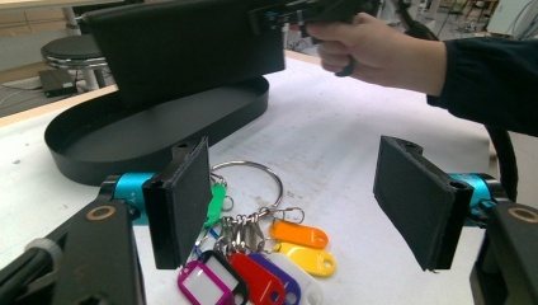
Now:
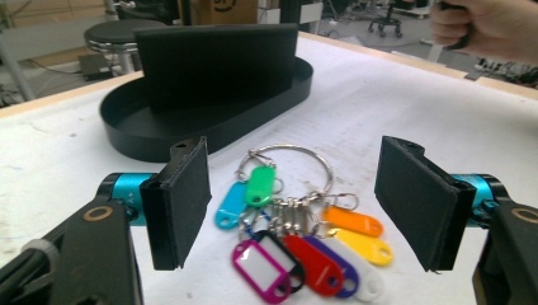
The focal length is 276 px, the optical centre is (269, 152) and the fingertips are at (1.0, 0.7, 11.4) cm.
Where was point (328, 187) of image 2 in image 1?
[278, 202]
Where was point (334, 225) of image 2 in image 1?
[280, 240]
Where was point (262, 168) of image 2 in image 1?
[214, 186]
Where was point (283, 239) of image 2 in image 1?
[228, 258]
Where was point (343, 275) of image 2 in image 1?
[285, 289]
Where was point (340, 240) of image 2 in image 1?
[285, 255]
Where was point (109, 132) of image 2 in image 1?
[56, 158]
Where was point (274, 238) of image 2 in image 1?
[220, 257]
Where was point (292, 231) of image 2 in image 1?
[238, 249]
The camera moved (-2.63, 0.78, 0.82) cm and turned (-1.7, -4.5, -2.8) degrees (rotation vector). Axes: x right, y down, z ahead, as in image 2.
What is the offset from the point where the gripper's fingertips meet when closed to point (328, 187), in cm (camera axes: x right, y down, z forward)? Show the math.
In image 1: (278, 202)
Lens distortion: small
Without the rotation = (278, 202) rotated by (1.7, 4.5, 2.8) degrees = (297, 195)
Shift in x = 297 - 328 = -31 px
Pixels from centre = 297 - 269 = 28 px
Depth = (focal length × move right - pixels from centre × move ahead) / shift = (276 × (-2.63) - 28 × 0.82) / (-31) = (-725.88 - 22.96) / (-31) = -748.84 / (-31) = 24.2 cm
Right of the camera = (x - centre x) × depth / focal length = (328 - 269) × 24.2 / 276 = 5.2 cm
Down from the camera = (y - centre y) × depth / focal length = (187 - 152) × 24.2 / 276 = 3.1 cm
From the fingertips = (right, down, depth) - fingertips = (5.2, 3.1, 24.2) - (1.0, 0.7, 11.4) = (4.2, 2.4, 12.8) cm
Between the fingers? no
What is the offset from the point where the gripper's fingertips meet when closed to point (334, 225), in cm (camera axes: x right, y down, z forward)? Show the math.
In image 1: (280, 240)
Lens distortion: small
Without the rotation = (280, 240) rotated by (1.7, 4.5, 2.8) degrees = (298, 232)
Shift in x = 298 - 334 = -36 px
Pixels from centre = 298 - 269 = 29 px
Depth = (focal length × move right - pixels from centre × move ahead) / shift = (276 × (-2.63) - 29 × 0.82) / (-36) = (-725.88 - 23.78) / (-36) = -749.66 / (-36) = 20.8 cm
Right of the camera = (x - centre x) × depth / focal length = (334 - 269) × 20.8 / 276 = 4.9 cm
Down from the camera = (y - centre y) × depth / focal length = (225 - 152) × 20.8 / 276 = 5.5 cm
From the fingertips = (right, down, depth) - fingertips = (4.9, 5.5, 20.8) - (1.0, 0.7, 11.4) = (3.9, 4.8, 9.4) cm
Between the fingers? no
